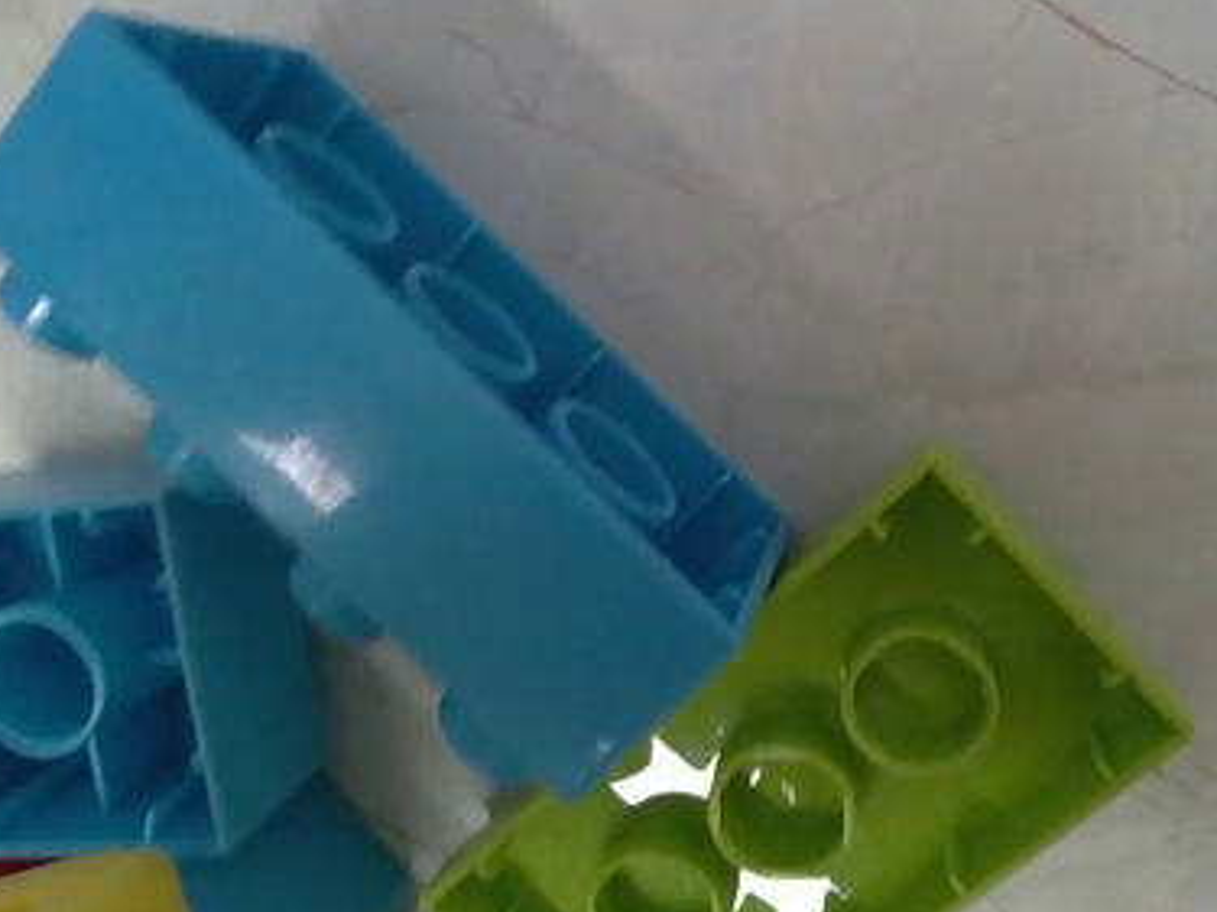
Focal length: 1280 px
What is the maximum extent of the light blue brick near [371, 397]? 0.063m
If you measured straight from the light blue brick near [371, 397] to the upside-down lime brick near [809, 803] with a ruler, what would you get? 0.056m
which one is more distant the upside-down lime brick near [809, 803] or the light blue brick near [371, 397] The upside-down lime brick
